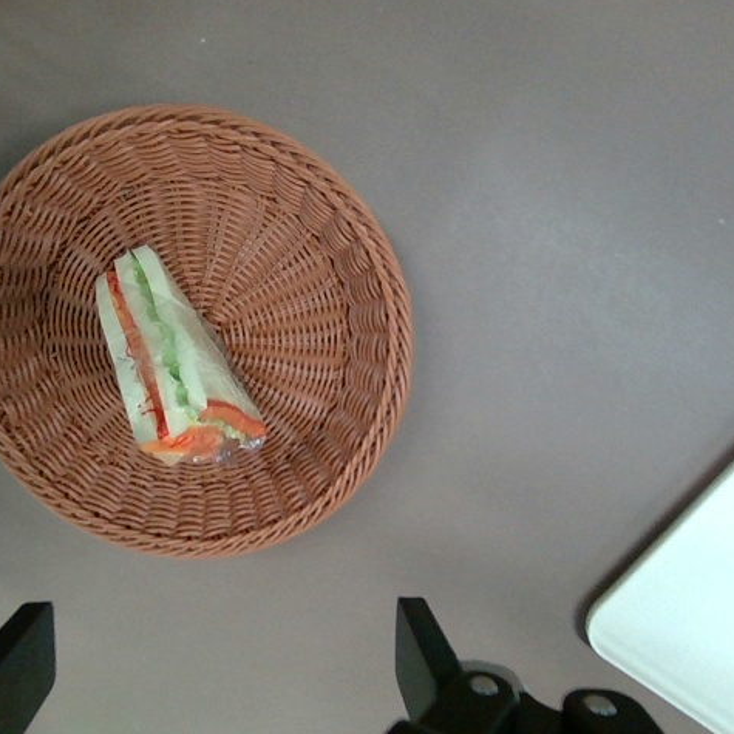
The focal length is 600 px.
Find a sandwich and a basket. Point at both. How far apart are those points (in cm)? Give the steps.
Sandwich: pixel (175, 363), depth ≈ 33.1 cm
Basket: pixel (339, 224), depth ≈ 36.9 cm
Difference across the image ≈ 12.6 cm
Depth difference = 36.9 − 33.1 = 3.8 cm
Straight-line distance = √(difference across the image² + depth difference²) = √(12.6² + 3.8²) = 13.2 cm
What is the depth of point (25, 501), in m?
0.471
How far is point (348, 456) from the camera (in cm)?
40.1
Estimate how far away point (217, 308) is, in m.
0.408
